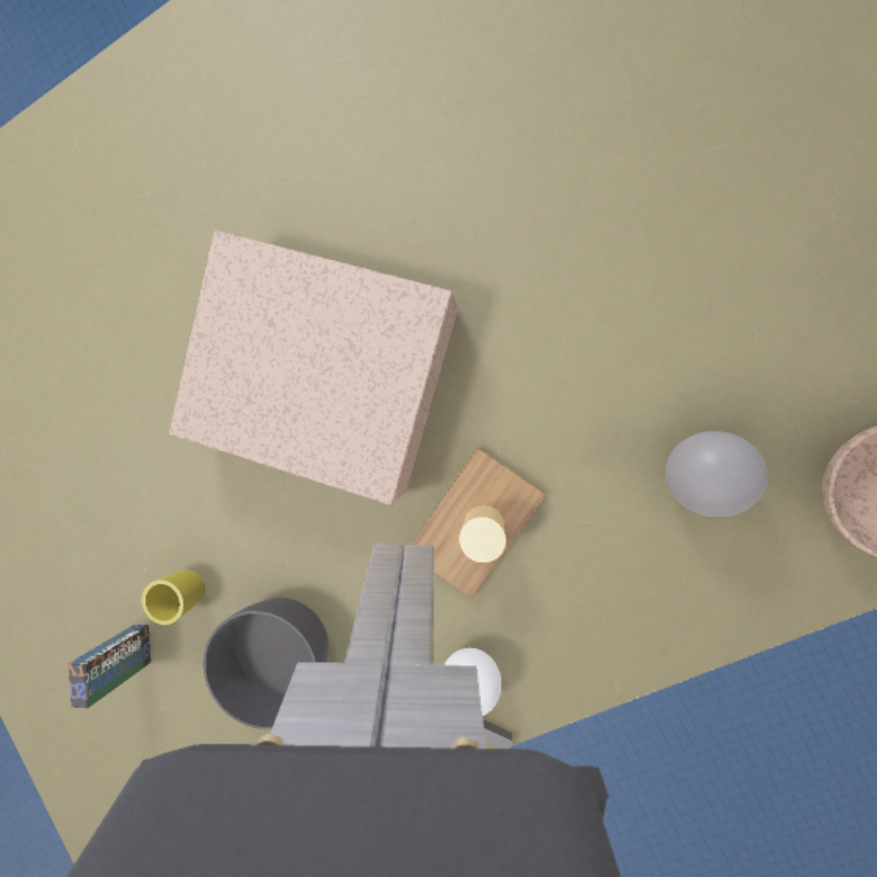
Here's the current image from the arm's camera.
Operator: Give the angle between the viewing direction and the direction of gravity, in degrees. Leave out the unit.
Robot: 8
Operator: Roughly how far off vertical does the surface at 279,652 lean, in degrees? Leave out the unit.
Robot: 90
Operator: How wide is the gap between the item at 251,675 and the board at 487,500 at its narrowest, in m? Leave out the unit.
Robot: 0.089
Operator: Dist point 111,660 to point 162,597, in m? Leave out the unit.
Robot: 0.052
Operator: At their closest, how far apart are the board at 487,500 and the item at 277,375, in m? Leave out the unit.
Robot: 0.025
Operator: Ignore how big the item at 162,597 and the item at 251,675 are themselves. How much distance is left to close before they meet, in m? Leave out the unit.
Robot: 0.031
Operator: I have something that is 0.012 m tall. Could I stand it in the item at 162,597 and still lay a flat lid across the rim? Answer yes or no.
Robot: yes
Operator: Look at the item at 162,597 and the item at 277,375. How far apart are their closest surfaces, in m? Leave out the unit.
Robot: 0.113
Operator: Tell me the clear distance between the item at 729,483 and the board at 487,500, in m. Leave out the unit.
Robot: 0.077
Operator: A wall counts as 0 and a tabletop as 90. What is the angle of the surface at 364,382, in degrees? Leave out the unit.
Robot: 90
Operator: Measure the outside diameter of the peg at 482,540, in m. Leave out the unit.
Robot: 0.029
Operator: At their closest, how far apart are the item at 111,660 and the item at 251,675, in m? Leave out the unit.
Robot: 0.075
